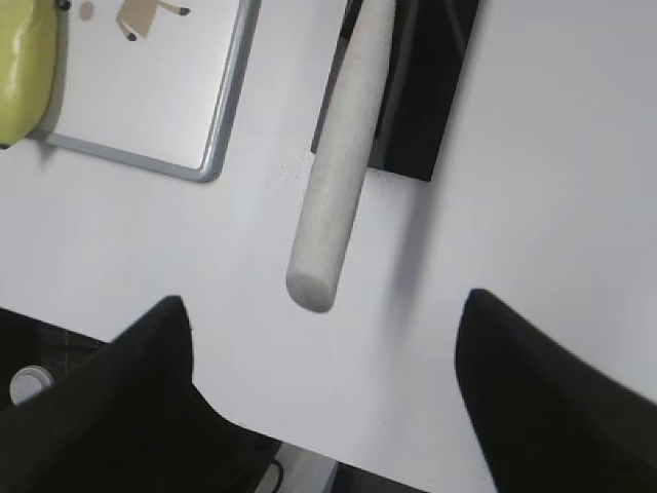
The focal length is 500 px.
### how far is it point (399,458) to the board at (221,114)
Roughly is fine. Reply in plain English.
A straight line from point (399,458) to the board at (221,114) would be 10 inches long.

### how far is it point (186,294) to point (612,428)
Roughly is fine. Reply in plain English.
A straight line from point (186,294) to point (612,428) would be 12 inches long.

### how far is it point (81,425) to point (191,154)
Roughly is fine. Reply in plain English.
A straight line from point (81,425) to point (191,154) would be 11 inches long.

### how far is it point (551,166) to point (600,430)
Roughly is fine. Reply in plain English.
A straight line from point (551,166) to point (600,430) would be 10 inches long.

